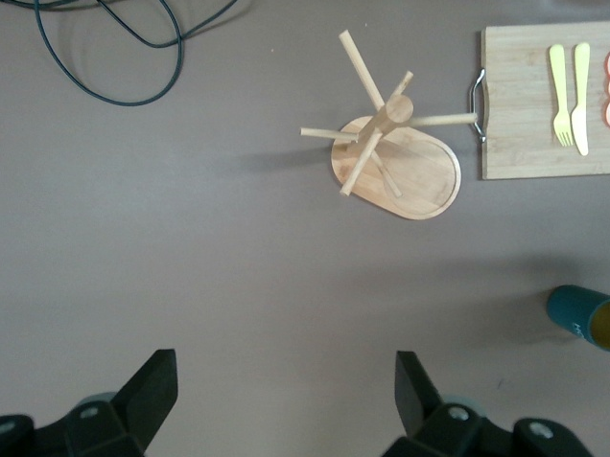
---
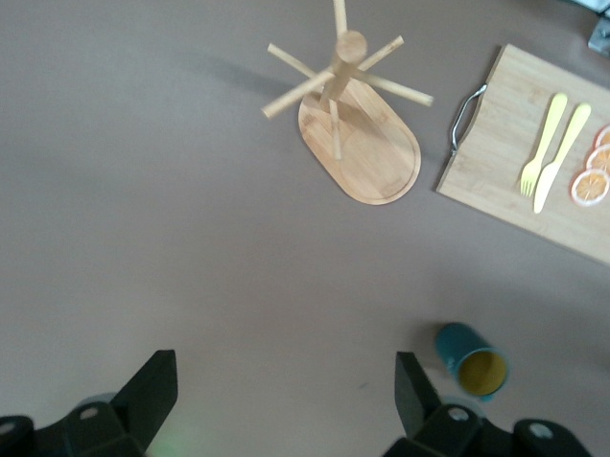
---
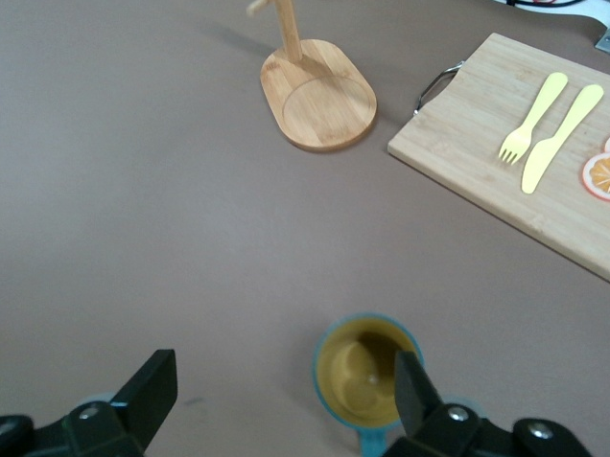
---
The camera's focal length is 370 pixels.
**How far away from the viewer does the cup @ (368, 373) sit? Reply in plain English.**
The distance from the camera to the cup @ (368, 373) is 30.0 centimeters.

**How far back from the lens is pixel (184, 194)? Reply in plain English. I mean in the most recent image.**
From the lens, pixel (184, 194) is about 49.3 centimeters away.

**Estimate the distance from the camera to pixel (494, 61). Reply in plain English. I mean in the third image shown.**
The distance from the camera to pixel (494, 61) comes out to 48.7 centimeters.

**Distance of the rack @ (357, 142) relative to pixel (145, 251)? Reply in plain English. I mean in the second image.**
Straight-line distance, pixel (145, 251) to the rack @ (357, 142): 38.6 centimeters.

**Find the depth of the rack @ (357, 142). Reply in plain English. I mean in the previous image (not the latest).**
The distance between the lens and the rack @ (357, 142) is 57.8 centimeters.

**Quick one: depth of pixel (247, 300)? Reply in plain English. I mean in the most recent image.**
The depth of pixel (247, 300) is 41.2 centimeters.

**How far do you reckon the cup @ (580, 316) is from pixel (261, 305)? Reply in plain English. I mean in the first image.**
In the real scene, the cup @ (580, 316) and pixel (261, 305) are separated by 50.1 centimeters, point to point.

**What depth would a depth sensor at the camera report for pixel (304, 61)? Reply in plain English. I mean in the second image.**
The distance from the camera to pixel (304, 61) comes out to 56.6 centimeters.

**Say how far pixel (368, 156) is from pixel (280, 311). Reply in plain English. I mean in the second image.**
In the real scene, pixel (368, 156) and pixel (280, 311) are separated by 29.5 centimeters, point to point.

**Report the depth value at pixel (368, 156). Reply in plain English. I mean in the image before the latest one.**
In camera coordinates, pixel (368, 156) has a depth of 58.2 centimeters.

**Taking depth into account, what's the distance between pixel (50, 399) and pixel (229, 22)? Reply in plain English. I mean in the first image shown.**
The straight-line distance between pixel (50, 399) and pixel (229, 22) is 70.3 centimeters.

